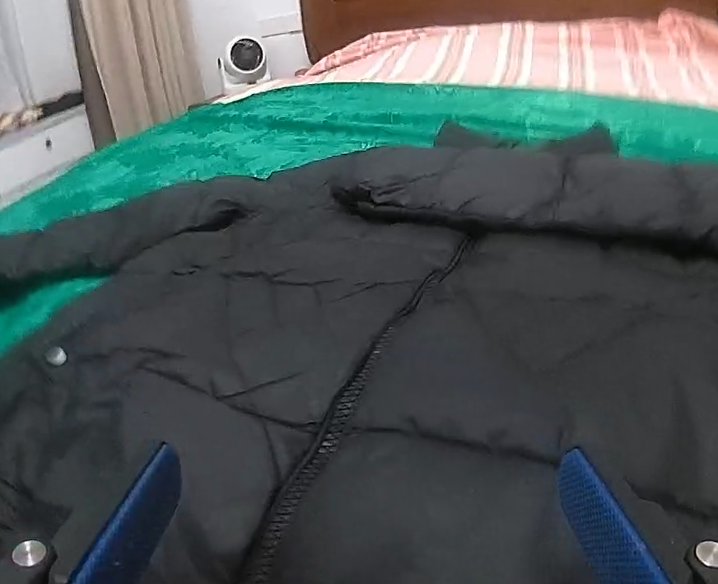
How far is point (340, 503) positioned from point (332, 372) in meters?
0.073

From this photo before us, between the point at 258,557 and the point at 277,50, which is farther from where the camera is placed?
the point at 277,50

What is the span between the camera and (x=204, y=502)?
0.173 m

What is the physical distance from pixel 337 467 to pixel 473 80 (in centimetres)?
141.1

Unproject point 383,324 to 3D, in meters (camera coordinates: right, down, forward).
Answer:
(0.012, 0.016, 0.253)

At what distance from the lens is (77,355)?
0.278 metres

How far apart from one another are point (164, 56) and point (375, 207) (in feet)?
8.147

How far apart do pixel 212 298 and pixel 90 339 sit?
8.5cm

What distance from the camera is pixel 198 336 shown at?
262mm

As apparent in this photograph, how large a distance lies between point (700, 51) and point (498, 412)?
1821 millimetres

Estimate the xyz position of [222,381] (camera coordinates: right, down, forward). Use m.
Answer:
(-0.063, 0.041, 0.226)

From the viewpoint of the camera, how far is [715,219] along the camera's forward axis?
0.929ft

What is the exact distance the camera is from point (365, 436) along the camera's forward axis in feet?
0.597

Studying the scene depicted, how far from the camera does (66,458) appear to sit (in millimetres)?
196

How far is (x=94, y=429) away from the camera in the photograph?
8.17 inches

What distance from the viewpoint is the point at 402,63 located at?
151.6 centimetres

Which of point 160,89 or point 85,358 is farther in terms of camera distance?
point 160,89

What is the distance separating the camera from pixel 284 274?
32.7 centimetres

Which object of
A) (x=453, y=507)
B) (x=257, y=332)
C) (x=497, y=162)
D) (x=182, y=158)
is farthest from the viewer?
(x=182, y=158)

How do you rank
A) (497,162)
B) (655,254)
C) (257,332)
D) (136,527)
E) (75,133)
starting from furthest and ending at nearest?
(75,133)
(497,162)
(655,254)
(257,332)
(136,527)

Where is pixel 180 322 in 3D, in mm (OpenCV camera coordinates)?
(-103, 17, 279)

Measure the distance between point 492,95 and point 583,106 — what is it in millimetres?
222
